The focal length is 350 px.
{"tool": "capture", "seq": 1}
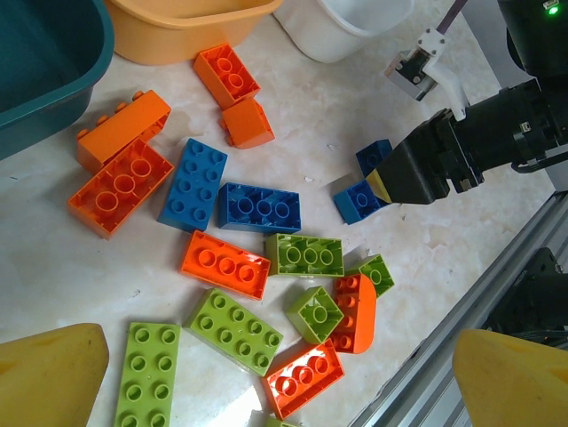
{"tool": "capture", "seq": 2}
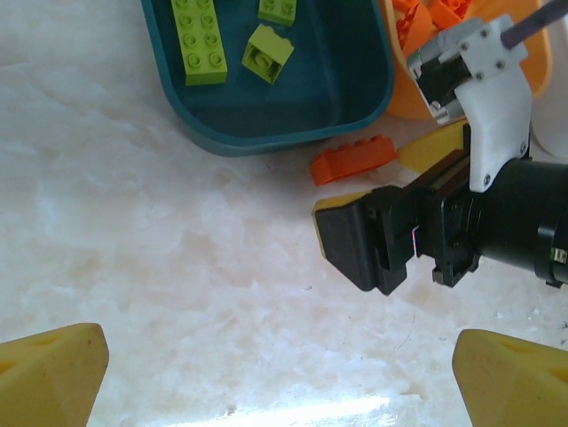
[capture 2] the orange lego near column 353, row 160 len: 7 centimetres
